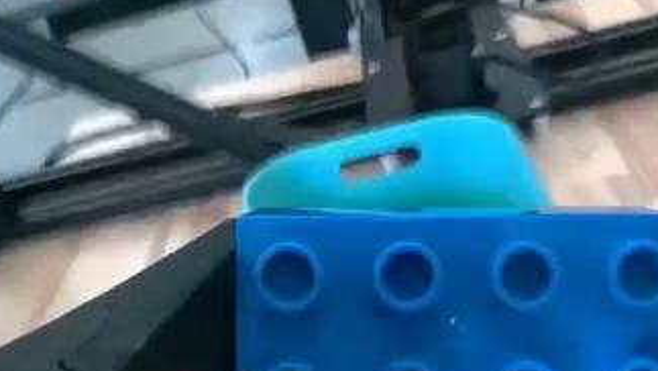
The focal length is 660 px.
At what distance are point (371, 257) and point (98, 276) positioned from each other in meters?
0.420

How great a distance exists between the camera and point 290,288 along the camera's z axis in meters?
0.091

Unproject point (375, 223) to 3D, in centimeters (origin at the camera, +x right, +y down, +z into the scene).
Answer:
(0.6, 0.5, 8.9)

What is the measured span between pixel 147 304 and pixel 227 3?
793 millimetres

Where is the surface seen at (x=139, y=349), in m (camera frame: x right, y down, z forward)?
(-0.019, 0.016, 0.070)

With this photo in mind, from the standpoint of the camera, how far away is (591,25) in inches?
20.27

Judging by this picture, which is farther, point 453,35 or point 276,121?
point 276,121

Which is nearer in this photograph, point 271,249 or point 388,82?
point 271,249

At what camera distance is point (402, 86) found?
0.464m

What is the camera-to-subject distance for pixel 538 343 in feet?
0.288

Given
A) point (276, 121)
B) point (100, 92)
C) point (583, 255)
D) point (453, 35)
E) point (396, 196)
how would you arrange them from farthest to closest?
1. point (276, 121)
2. point (100, 92)
3. point (453, 35)
4. point (396, 196)
5. point (583, 255)

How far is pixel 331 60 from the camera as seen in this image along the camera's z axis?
24.28 inches

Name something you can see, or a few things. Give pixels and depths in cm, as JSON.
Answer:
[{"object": "blue block", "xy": [459, 327], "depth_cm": 8.9}]

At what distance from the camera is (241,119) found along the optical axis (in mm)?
482

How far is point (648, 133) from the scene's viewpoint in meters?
0.416

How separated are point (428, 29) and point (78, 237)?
0.306 meters

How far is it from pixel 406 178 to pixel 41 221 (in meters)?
0.305

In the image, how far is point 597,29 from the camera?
1.627ft
